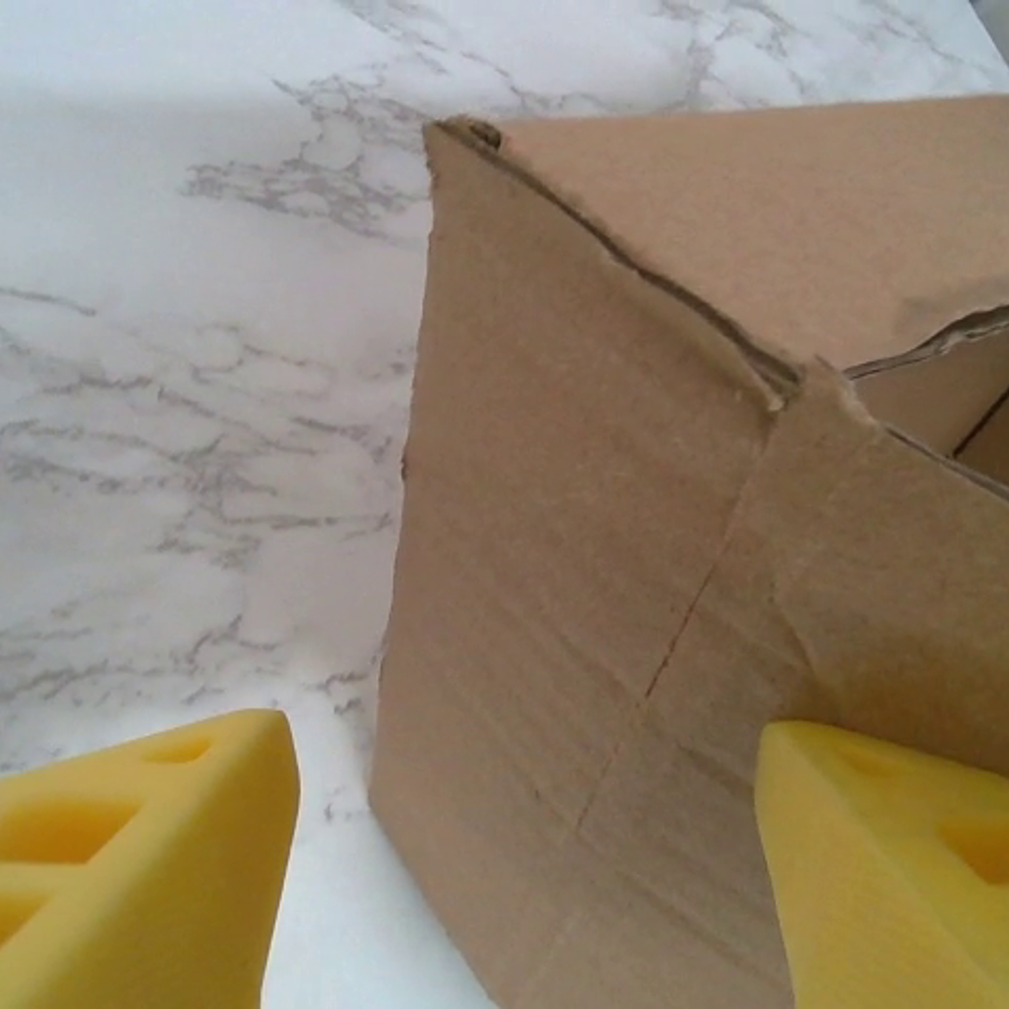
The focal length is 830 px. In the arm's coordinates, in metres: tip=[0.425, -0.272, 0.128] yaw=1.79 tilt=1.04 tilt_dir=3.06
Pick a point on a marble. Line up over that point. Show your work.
Marble: pixel (141, 219)
Where the gripper would land: (307, 823)
Error right in the image ≈ -0.067 m
Error up in the image ≈ 0.151 m
Image right, in the arm's axes = (cos(yaw), sin(yaw)) = (cos(1.79), sin(1.79)) = (-0.217, 0.976)
Image up, in the arm's axes = (-sin(yaw), cos(yaw)) = (-0.976, -0.217)
Move = error right × image right + error up × image up = -0.067 × (-0.217, 0.976) + 0.151 × (-0.976, -0.217) = (-0.133, -0.098) m
Target = tip + move = (0.425, -0.272) + (-0.133, -0.098) = (0.292, -0.370) m
Distance to move = √((-0.133)² + (-0.098)²) = 0.165 m
Already lined up (within 0.02 m)? 0.165 ≥ 0.02, so no
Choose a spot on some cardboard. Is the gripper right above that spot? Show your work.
Cardboard: pixel (776, 383)
Where the gripper would land: (307, 823)
Error right in the image ≈ 0.004 m
Error up in the image ≈ 0.029 m
Image right, in the arm's axes = (cos(yaw), sin(yaw)) = (cos(1.79), sin(1.79)) = (-0.217, 0.976)
Image up, in the arm's axes = (-sin(yaw), cos(yaw)) = (-0.976, -0.217)
Move = error right × image right + error up × image up = 0.004 × (-0.217, 0.976) + 0.029 × (-0.976, -0.217) = (-0.029, -0.002) m
Target = tip + move = (0.425, -0.272) + (-0.029, -0.002) = (0.396, -0.274) m
Distance to move = √((-0.029)² + (-0.002)²) = 0.029 m
Lined up (within 0.02 m)? 0.029 ≥ 0.02, so no
